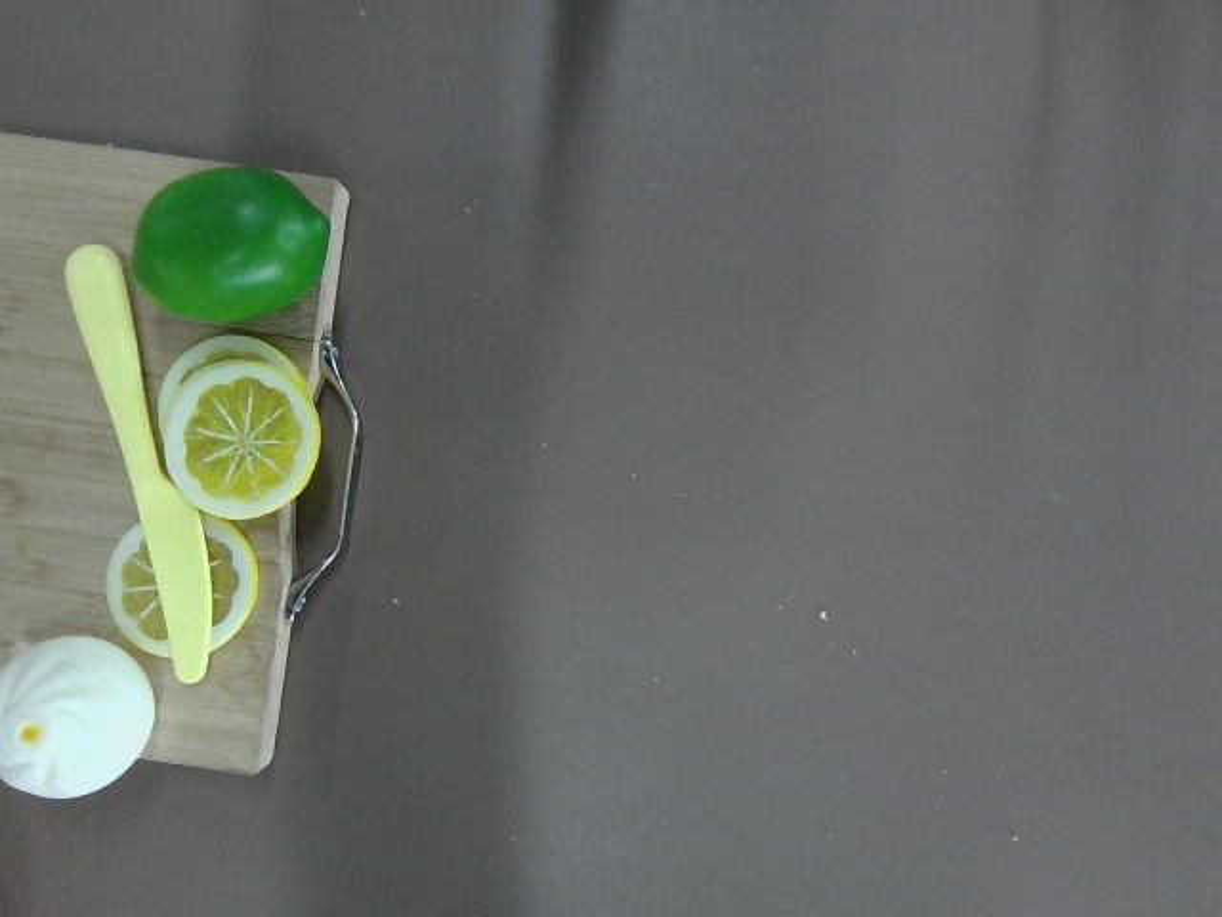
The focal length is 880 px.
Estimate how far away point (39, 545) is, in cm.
34.7
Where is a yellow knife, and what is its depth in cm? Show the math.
Position in the image: (144, 459)
Edges: (89, 244), (208, 665)
Size in the image = sqrt((208 - 89)^2 + (665 - 244)^2) = 437 px
True size: about 16.9 cm
Depth = focal length * true size / size in the image = 880 * 16.9 / 437 = 34.0 cm
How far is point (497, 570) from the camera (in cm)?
36.5
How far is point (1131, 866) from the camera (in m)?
0.369
